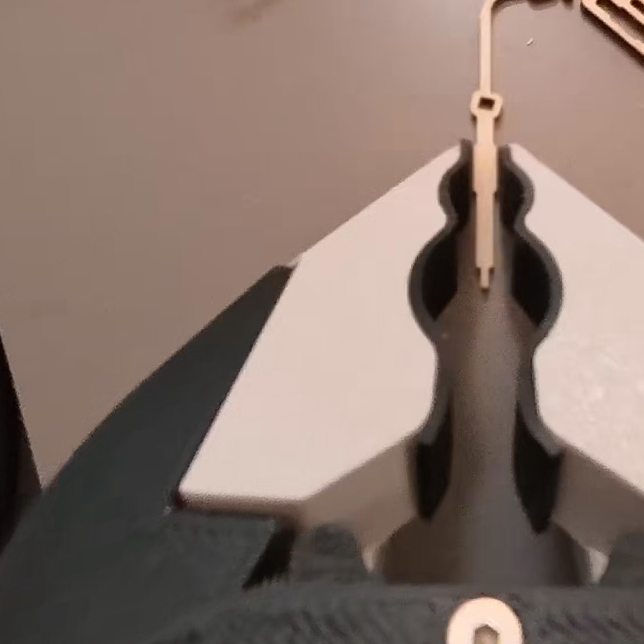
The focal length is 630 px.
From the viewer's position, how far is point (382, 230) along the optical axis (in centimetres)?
10.3

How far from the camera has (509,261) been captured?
0.143 metres

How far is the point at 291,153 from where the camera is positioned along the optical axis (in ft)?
0.526

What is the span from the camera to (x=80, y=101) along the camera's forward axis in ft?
0.583
